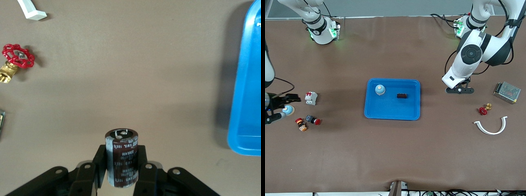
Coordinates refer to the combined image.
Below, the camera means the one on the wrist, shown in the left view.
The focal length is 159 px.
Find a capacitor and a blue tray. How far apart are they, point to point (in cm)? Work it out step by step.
Capacitor: at (121, 157), depth ~ 13.4 cm
Blue tray: at (244, 102), depth ~ 29.0 cm
Offset across the image ~ 22.2 cm
Depth offset = 29.0 - 13.4 = 15.6 cm
Straight-line distance = sqrt(offset across the image**2 + depth offset**2) = sqrt(22.2**2 + 15.6**2) = 27.1 cm
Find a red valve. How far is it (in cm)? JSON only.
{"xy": [17, 57], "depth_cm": 27.8}
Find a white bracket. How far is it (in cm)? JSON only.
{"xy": [32, 11], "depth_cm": 26.9}
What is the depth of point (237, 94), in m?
0.259
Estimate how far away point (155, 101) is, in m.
0.312
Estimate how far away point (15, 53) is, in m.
0.277
